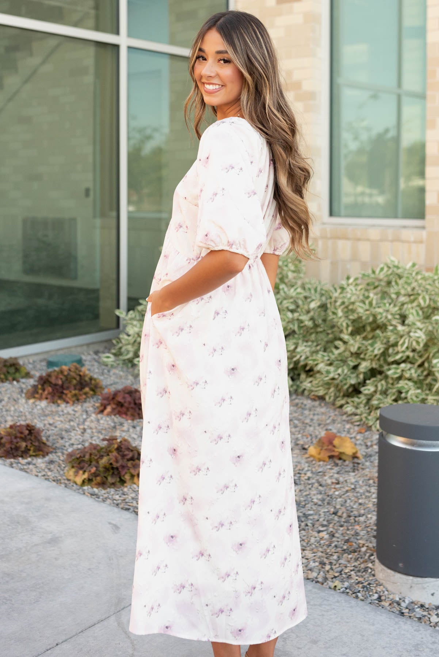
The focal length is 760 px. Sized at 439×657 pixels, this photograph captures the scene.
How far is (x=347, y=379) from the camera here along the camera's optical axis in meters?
5.03

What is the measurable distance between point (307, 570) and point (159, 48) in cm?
548

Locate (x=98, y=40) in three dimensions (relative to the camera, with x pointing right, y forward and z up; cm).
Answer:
(-104, 657, 248)

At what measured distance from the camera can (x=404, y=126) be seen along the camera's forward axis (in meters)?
6.12

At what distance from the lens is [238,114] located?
6.17ft

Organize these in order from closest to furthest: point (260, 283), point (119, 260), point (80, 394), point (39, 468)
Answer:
point (260, 283) → point (39, 468) → point (80, 394) → point (119, 260)

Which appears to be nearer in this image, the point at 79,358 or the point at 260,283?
the point at 260,283

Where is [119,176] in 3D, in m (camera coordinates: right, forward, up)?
(-0.90, 6.91, 1.38)

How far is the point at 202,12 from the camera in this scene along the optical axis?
24.0 feet

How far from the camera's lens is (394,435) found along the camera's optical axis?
102 inches

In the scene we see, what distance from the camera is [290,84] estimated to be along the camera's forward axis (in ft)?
21.4

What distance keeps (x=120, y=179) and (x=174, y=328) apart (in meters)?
5.25

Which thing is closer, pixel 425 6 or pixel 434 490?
pixel 434 490

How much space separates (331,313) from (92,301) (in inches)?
101

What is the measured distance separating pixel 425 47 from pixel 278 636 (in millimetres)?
5060

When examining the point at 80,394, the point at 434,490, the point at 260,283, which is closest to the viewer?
the point at 260,283

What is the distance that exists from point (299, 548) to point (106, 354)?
14.7 feet

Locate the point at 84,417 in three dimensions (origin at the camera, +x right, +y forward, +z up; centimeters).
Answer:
(-87, 494, -58)

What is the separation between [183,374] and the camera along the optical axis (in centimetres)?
188

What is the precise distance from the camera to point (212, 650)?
2.33 m

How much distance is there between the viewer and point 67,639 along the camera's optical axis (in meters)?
2.36

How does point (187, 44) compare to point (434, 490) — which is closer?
point (434, 490)

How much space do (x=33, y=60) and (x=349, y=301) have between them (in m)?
3.26
